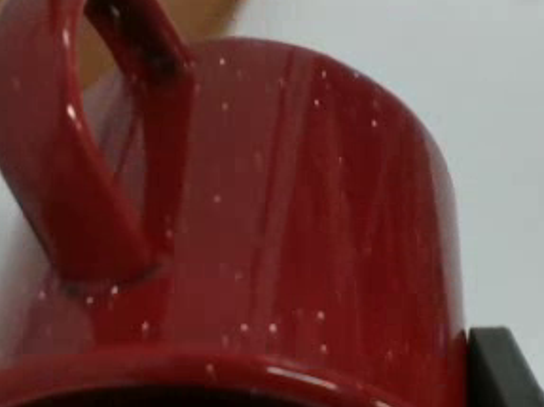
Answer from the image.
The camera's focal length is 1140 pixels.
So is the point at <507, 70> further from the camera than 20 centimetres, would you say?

yes

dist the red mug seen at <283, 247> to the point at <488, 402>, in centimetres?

4 centimetres

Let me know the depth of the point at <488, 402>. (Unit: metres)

0.17 metres

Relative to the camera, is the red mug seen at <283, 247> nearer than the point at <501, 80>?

yes

